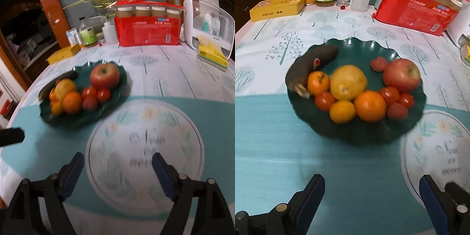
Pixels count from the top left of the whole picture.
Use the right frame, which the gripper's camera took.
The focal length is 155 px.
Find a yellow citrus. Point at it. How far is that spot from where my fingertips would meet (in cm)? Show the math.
Where the fingertips would meet: pixel (369, 177), depth ≈ 13.1 cm
Yellow citrus: pixel (348, 82), depth ≈ 20.3 cm
Ahead = object depth - fingertip depth = 20.3 - 13.1 = 7.2 cm
Right of the fingertips ≈ -3.0 cm
Down from the fingertips ≈ -11.0 cm
Straight-line distance = √(ahead² + right² + down²) = √(7.2² + (-3.0)² + (-11.0)²) = 13.5 cm
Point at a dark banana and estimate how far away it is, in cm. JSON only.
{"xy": [310, 66], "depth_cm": 21.3}
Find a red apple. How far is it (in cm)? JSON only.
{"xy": [401, 74], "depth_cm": 23.0}
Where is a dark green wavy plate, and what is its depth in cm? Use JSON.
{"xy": [355, 130], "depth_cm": 21.7}
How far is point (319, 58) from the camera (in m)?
0.229
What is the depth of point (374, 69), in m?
0.276
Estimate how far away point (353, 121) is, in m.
0.227
